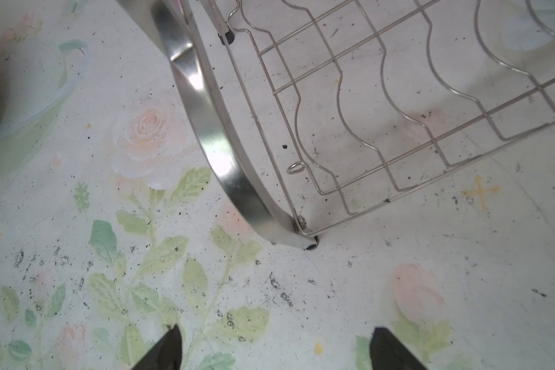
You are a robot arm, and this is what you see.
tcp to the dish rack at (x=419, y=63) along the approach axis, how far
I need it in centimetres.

18.8

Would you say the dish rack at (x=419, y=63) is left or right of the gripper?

right

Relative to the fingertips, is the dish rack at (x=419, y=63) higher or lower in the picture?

higher

